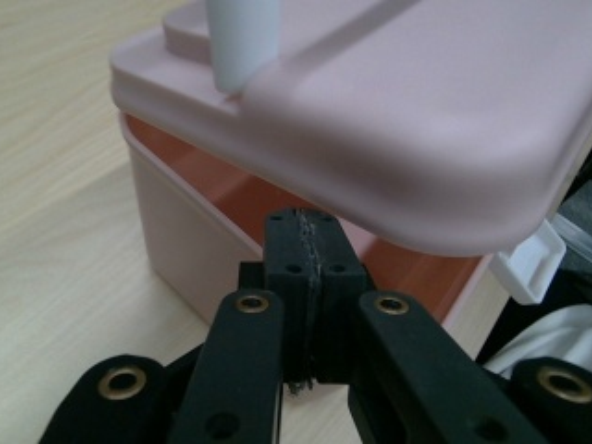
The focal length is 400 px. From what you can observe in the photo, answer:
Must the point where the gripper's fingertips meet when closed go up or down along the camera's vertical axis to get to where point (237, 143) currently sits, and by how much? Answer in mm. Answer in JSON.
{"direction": "up", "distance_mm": 32}

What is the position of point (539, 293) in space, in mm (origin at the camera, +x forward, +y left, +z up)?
(192, -110, -32)

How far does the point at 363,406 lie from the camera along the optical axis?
0.076 metres

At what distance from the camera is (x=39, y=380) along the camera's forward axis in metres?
0.209

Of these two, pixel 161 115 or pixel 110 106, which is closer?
pixel 161 115

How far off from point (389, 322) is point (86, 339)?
0.216m

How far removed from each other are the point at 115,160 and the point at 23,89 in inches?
4.30

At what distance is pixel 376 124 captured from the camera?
0.100 meters

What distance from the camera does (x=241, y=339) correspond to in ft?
0.209

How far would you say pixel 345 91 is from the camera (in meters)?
0.106

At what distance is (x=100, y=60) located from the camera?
357 mm

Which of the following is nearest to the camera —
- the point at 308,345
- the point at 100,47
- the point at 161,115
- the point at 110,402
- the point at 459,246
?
the point at 110,402

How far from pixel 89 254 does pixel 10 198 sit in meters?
0.072

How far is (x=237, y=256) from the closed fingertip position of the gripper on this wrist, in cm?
4.6

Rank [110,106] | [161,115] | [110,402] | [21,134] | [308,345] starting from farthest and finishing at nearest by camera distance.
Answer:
1. [110,106]
2. [21,134]
3. [161,115]
4. [308,345]
5. [110,402]

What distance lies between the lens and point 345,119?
0.102 meters

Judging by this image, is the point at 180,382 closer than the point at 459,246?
Yes

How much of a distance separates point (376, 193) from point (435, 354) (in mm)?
51

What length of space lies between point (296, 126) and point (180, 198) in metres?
0.071

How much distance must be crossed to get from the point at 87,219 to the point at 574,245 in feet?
4.546

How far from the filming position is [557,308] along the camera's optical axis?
0.388m

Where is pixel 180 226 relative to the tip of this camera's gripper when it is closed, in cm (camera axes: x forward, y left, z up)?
(6.4, 5.2, 0.5)

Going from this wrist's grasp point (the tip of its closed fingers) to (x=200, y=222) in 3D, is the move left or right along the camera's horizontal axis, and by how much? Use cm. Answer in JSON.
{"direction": "left", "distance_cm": 3.9}

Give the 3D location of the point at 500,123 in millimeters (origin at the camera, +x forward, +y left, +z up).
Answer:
(99, -48, 24)

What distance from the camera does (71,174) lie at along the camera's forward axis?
0.283 m

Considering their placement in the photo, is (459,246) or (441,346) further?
(459,246)

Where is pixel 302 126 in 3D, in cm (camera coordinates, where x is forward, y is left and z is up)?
(10.7, -0.1, 2.5)
